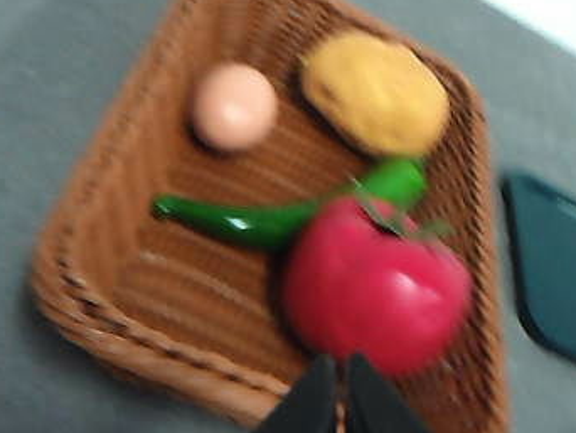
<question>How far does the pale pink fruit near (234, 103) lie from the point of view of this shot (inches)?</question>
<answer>14.9 inches</answer>
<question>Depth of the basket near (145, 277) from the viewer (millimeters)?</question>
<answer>338 millimeters</answer>
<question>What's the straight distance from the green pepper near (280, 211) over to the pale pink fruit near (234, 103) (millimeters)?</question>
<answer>59 millimeters</answer>
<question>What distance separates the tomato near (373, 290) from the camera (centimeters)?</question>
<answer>30.1 centimeters</answer>
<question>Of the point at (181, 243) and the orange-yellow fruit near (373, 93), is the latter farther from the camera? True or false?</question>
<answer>true</answer>
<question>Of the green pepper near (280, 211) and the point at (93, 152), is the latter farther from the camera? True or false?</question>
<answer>false</answer>
